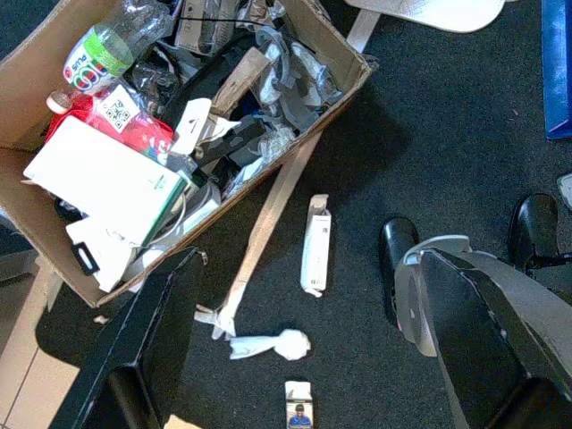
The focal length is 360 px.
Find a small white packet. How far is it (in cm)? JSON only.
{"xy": [316, 246], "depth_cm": 60.6}
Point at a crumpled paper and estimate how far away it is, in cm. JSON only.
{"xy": [268, 344], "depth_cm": 63.0}
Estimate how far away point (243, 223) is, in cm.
63.8
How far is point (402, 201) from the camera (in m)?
0.627
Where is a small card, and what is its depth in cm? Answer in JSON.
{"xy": [298, 416], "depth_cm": 63.0}
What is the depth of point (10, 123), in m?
0.514
